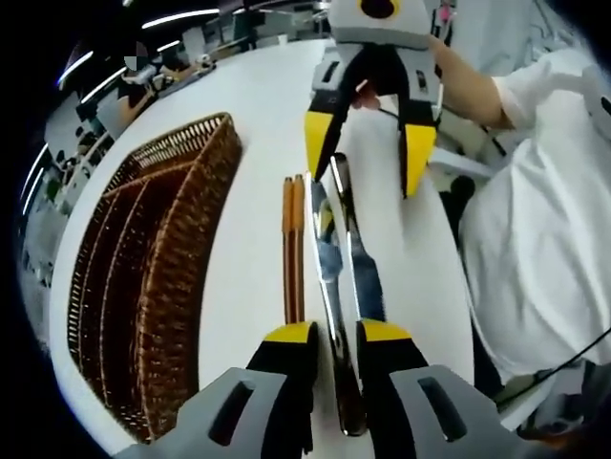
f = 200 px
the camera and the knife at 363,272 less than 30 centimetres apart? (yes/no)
Yes.
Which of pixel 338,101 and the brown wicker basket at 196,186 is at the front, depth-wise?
pixel 338,101
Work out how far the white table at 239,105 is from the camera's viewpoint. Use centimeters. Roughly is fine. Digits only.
31
